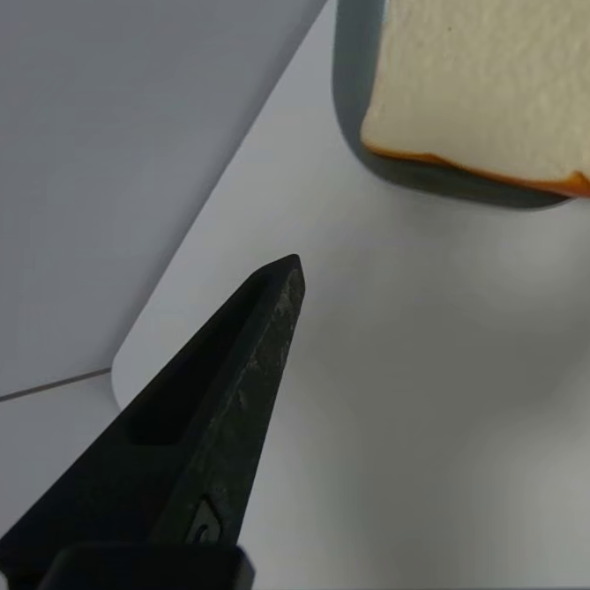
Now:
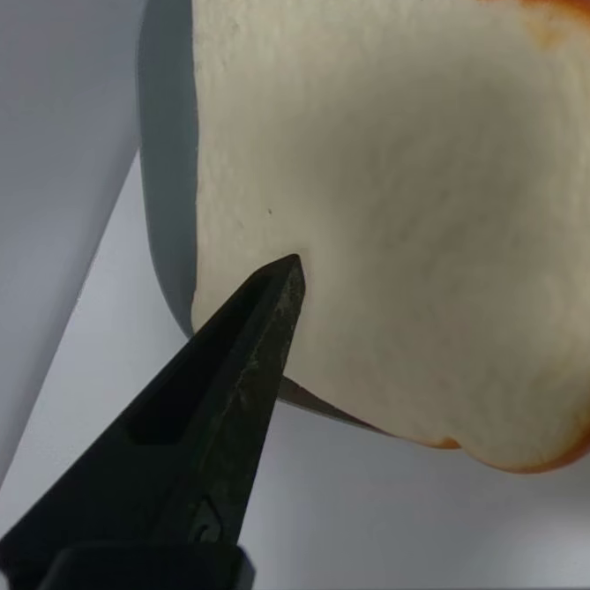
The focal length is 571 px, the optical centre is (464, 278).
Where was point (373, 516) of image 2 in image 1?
[471, 316]
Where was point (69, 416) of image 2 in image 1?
[201, 261]
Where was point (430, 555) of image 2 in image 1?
[517, 344]
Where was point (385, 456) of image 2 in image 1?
[489, 261]
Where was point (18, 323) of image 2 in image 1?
[182, 168]
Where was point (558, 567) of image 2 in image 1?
out of view
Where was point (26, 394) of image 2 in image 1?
[166, 243]
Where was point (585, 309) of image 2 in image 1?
out of view
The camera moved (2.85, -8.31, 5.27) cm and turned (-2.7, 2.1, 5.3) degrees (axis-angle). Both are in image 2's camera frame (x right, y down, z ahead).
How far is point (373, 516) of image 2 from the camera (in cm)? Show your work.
Same point in image 1: (471, 316)
Lens distortion: small
Corrected for the turn = (471, 316) rotated by (2.7, -2.1, -5.3) degrees = (452, 289)
Shift in y = 289 - 516 = -227 px
Pixels from centre = 289 - 278 = 11 px
Depth = (focal length * move down - pixels from centre * move ahead) / shift = (571 * (-8.31) - 11 * 5.27) / (-227) = (-4745.01 - 57.97) / (-227) = -4802.98 / (-227) = 21.2 cm
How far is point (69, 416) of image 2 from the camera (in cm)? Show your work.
Same point in image 1: (201, 261)
Lens distortion: small
Corrected for the turn = (201, 261) rotated by (2.7, -2.1, -5.3) degrees = (173, 259)
Shift in y = 259 - 416 = -157 px
Pixels from centre = 259 - 278 = -19 px
Depth = (focal length * move down - pixels from centre * move ahead) / shift = (571 * (-8.31) - (-19) * 5.27) / (-157) = (-4745.01 - (-100.13)) / (-157) = -4644.88 / (-157) = 29.6 cm
